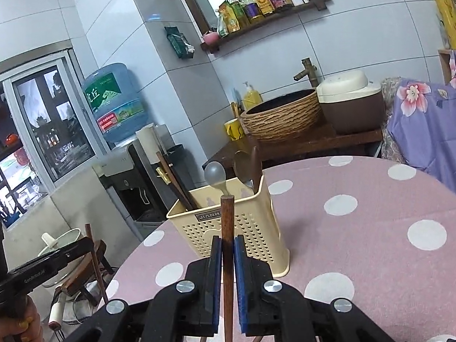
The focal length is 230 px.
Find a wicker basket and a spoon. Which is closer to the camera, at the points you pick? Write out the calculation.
Wicker basket: pixel (278, 123), depth ≈ 82.2 cm
Spoon: pixel (242, 161), depth ≈ 31.1 cm
Depths: 31.1 < 82.2
Answer: spoon
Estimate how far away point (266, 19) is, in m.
0.874
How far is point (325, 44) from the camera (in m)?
0.895
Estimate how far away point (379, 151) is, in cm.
65.4
